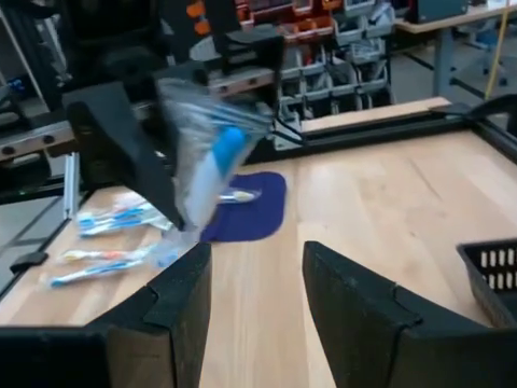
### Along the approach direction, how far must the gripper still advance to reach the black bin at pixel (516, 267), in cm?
Something like 16.5 centimetres.

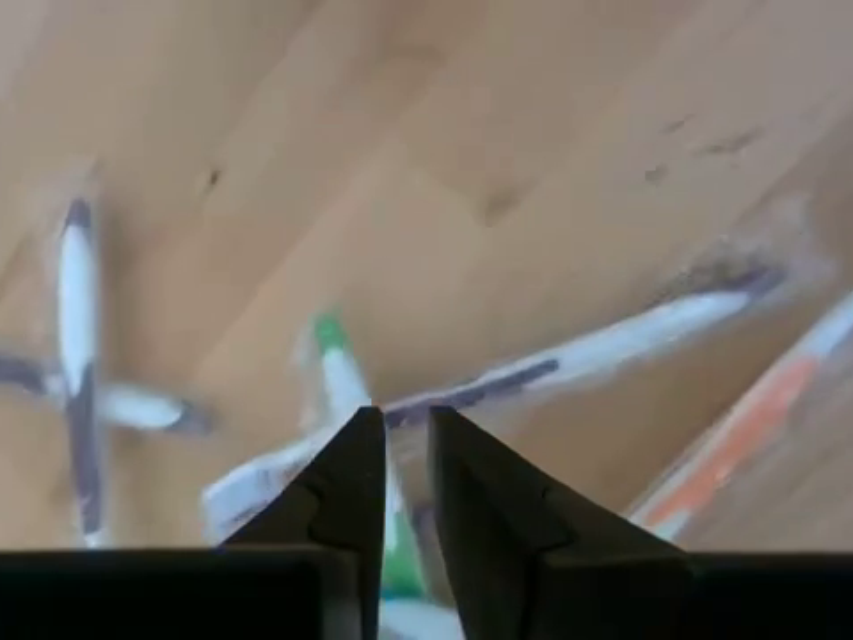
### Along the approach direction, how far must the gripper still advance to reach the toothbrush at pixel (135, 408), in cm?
Something like 8.6 centimetres.

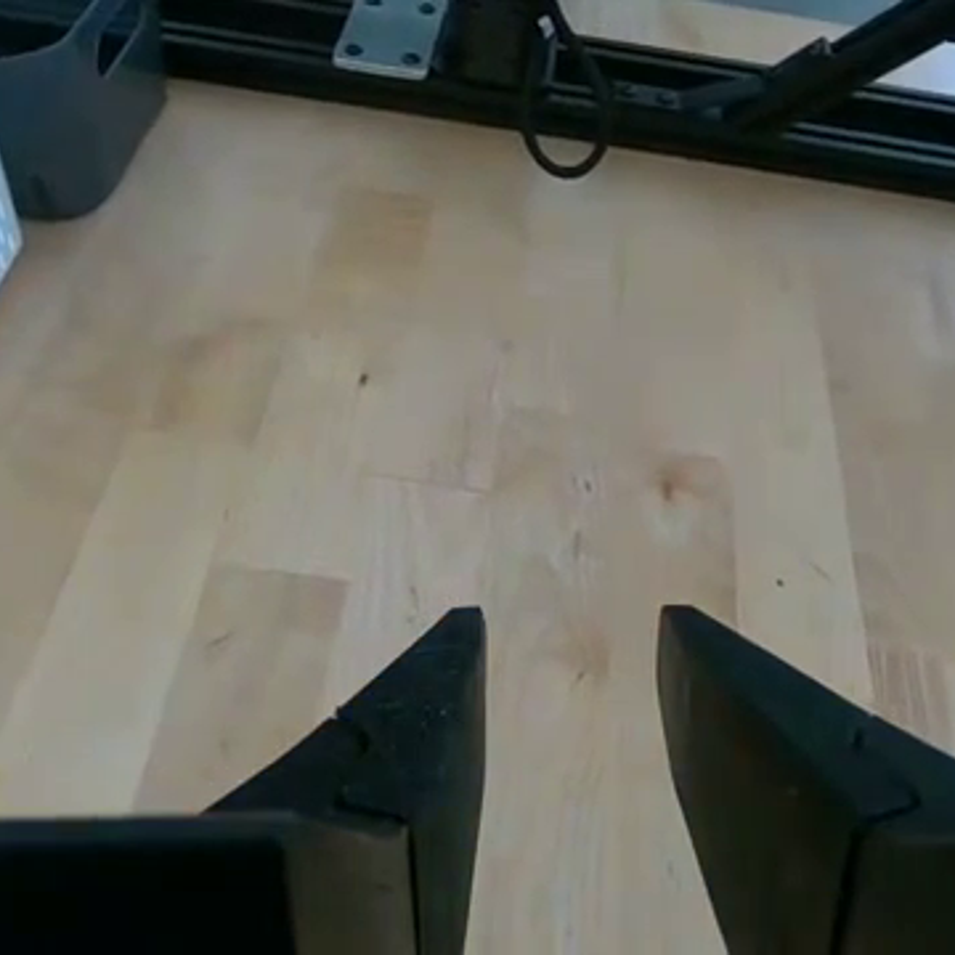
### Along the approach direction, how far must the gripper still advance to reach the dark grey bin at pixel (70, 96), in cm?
Something like 28.6 centimetres.

